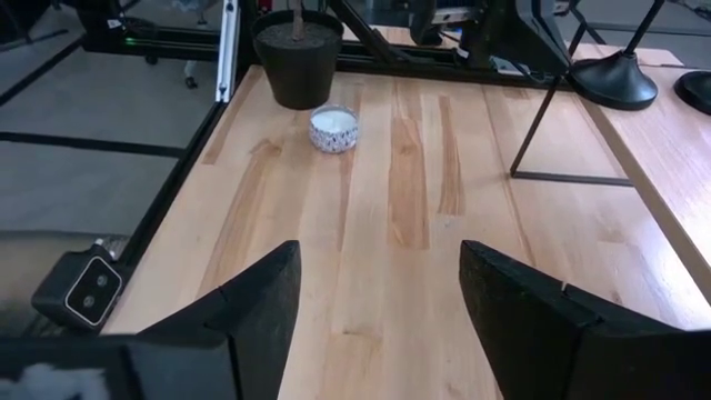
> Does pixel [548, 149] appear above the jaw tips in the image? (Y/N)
Y
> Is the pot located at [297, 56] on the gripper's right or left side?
Left
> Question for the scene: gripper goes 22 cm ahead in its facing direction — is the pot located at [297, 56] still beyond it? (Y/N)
Y
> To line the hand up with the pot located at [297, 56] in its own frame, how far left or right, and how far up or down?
Left 7.9 cm / up 6.4 cm
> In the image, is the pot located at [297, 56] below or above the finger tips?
Above
